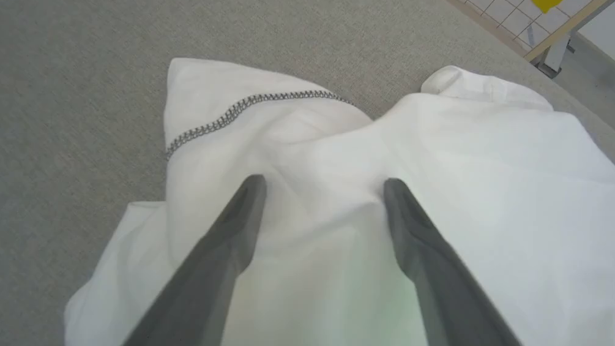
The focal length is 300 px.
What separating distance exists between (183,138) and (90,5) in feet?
0.462

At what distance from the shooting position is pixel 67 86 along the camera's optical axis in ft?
0.593

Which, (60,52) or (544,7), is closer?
(60,52)

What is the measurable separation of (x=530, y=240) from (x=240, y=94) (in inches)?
6.70

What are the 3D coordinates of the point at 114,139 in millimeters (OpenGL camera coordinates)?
(-113, 19, -176)

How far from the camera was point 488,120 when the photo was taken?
16.2 cm

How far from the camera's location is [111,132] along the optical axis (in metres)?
0.177

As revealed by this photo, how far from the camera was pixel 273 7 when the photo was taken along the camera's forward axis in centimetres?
22.2

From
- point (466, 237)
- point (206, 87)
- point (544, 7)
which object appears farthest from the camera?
point (544, 7)

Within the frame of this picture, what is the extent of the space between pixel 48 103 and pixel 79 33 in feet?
0.171

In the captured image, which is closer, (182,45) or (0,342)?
(0,342)

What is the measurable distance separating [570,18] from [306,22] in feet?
2.311

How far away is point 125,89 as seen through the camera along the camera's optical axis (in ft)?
0.607

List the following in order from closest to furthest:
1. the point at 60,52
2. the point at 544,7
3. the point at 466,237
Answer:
the point at 466,237 < the point at 60,52 < the point at 544,7

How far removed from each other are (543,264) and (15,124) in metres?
0.304

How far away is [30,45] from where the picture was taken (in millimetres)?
185

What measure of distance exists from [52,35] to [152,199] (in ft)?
0.432

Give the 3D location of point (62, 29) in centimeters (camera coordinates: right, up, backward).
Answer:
(-16.1, 9.4, -19.0)

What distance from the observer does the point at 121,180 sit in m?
0.171

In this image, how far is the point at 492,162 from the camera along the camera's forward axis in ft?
0.511

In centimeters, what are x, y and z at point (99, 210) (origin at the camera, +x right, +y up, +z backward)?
(-11.4, -2.1, -16.6)

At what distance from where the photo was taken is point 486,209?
0.149m

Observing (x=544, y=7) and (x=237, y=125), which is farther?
(x=544, y=7)
